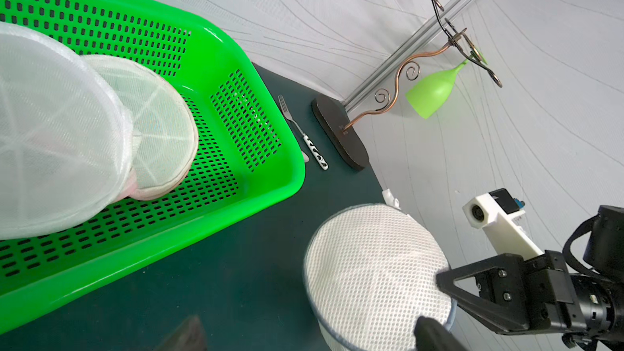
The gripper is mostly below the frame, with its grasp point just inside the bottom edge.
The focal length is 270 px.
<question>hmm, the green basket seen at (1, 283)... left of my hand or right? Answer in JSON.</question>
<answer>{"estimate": "left"}</answer>
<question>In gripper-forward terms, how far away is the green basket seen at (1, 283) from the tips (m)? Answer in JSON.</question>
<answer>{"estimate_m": 0.083}</answer>
